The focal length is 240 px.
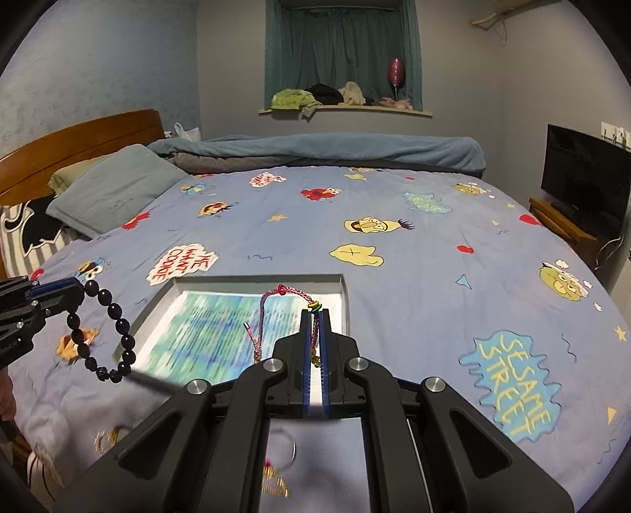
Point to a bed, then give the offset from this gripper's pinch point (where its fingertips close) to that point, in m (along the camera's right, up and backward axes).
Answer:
(394, 253), offset (0.153, 0.047, -0.306)

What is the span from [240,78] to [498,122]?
8.217ft

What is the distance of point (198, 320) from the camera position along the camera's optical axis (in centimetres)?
32.6

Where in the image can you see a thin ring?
(286, 446)

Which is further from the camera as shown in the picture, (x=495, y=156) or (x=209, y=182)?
(x=495, y=156)

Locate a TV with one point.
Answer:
[587,177]

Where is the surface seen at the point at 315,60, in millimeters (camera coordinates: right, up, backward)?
(38, 2190, -2017)

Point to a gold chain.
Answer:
(276,480)

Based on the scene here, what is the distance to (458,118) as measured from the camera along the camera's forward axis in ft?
5.515

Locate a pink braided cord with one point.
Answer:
(261, 319)

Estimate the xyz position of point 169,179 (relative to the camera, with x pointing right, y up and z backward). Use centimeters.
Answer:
(-70.2, 38.9, -100.3)

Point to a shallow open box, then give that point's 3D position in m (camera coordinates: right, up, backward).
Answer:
(256,282), at (-0.083, -0.036, -0.357)

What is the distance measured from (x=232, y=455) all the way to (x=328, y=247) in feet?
1.444

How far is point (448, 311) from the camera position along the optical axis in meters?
0.295

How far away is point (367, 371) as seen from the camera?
7.5 cm

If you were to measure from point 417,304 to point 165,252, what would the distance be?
1.780ft

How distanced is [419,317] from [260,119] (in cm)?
229.3

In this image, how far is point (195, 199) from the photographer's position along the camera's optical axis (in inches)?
31.58

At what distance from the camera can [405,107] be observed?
6.051 feet

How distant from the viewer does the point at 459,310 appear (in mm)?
293

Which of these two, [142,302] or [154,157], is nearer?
[142,302]

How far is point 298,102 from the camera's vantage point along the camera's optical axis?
182.5 centimetres

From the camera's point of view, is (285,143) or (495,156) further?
(495,156)
